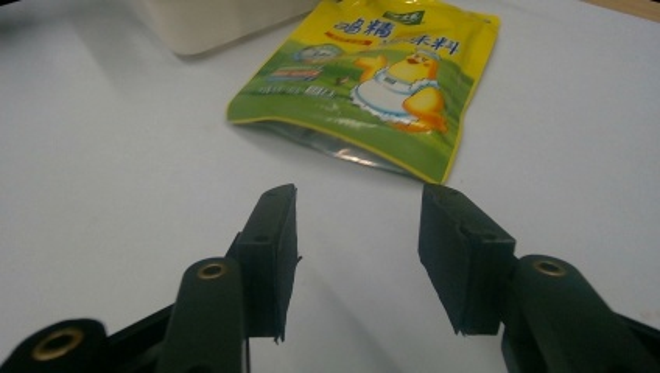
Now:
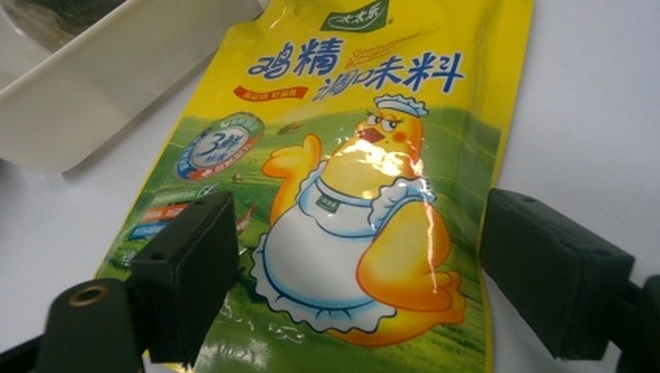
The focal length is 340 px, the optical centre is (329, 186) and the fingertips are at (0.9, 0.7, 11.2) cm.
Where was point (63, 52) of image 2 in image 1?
out of view
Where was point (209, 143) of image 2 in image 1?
[310, 53]
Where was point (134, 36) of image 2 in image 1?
out of view
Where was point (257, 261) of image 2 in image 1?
[352, 92]
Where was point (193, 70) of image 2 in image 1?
[284, 22]
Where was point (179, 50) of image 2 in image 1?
[286, 4]
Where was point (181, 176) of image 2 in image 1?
[296, 61]
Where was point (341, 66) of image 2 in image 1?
[393, 35]
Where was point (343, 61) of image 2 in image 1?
[394, 34]
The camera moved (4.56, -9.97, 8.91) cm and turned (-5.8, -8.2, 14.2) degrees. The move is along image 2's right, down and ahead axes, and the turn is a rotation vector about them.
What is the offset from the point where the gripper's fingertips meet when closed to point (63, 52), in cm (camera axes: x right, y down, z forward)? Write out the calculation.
Same point in image 1: out of view, so can't triangulate
Depth ≈ 15.2 cm
Right of the camera ≈ -12.1 cm
Down from the camera ≈ -6.1 cm
Offset = (right, down, depth) − fingertips = (-12.1, -6.1, 15.2) − (0.9, 0.7, 11.2) = (-13.0, -6.8, 4.0) cm
Would closing now pinch that exact spot? no
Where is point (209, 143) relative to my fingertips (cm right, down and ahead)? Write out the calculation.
Same point in image 1: (310, 53)
Lens distortion: small
Without the rotation = (310, 53) rotated by (5.8, 8.2, -14.2) degrees = (321, 16)
Disparity in y = 16 − 143 = -127 px
Pixels from centre = 16 − 186 = -170 px
Depth = (focal length × move down − pixels from centre × move ahead) ÷ disparity = (340 × (-9.97) − (-170) × 8.91) ÷ (-127) = (-3389.8 − (-1514.7)) ÷ (-127) = -1875.1 ÷ (-127) = 14.8 cm
Right of the camera = (x − centre x) × depth ÷ focal length = (209 − 329) × 14.8 ÷ 340 = -5.2 cm
Down from the camera = (y − centre y) × depth ÷ focal length = (143 − 186) × 14.8 ÷ 340 = -1.9 cm
Offset = (right, down, depth) − fingertips = (-5.2, -1.9, 14.8) − (0.9, 0.7, 11.2) = (-6.1, -2.6, 3.6) cm
Would closing now pinch that exact spot? no
